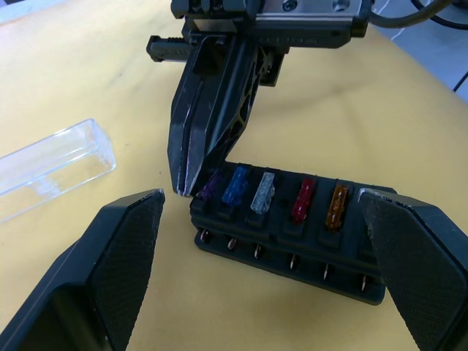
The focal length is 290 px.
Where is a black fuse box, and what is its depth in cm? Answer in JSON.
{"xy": [335, 261], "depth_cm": 12.1}
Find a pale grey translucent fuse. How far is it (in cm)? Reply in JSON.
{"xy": [265, 190], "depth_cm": 13.5}
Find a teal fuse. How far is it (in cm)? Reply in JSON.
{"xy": [232, 194], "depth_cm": 13.8}
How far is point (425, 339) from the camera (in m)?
0.068
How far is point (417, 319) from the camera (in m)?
0.071
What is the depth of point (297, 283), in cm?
13.4
